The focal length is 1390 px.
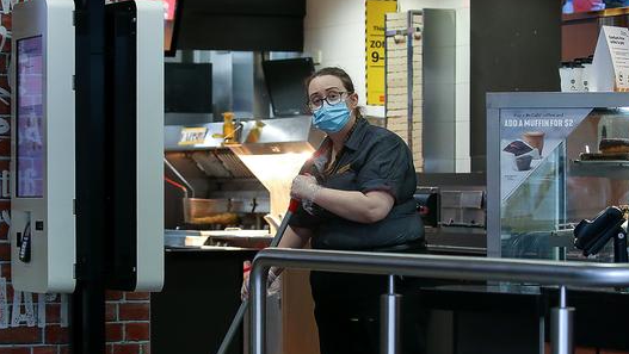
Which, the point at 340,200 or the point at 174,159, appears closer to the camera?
the point at 340,200

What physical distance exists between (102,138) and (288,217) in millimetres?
820

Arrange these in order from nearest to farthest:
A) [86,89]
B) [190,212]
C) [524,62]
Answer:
[86,89] < [524,62] < [190,212]

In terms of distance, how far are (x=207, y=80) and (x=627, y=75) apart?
7868mm

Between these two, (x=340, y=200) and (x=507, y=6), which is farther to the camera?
(x=507, y=6)

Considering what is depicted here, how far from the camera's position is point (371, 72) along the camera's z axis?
1045cm

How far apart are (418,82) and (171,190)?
3.32 metres

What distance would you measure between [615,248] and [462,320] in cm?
82

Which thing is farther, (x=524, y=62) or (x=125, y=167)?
(x=524, y=62)

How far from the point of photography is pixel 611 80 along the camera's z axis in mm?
5154

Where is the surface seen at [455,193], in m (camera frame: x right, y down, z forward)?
(0.80, 0.09, 7.88)

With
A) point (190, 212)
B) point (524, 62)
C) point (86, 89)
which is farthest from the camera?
point (190, 212)

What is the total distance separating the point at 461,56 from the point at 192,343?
3.94m

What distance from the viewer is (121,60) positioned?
4.56 meters

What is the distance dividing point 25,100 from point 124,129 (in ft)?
1.19

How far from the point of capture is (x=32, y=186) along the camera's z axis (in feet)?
15.2

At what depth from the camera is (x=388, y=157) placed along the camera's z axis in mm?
4697

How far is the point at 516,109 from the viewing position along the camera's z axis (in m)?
4.77

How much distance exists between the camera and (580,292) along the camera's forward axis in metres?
3.88

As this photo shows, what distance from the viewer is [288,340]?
8.02 metres

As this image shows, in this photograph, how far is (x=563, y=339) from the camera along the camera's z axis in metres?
2.75

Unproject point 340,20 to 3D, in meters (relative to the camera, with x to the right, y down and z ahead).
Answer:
(0.22, -1.29, 11.54)

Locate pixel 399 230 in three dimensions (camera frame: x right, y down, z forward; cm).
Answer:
(28, 18, 468)
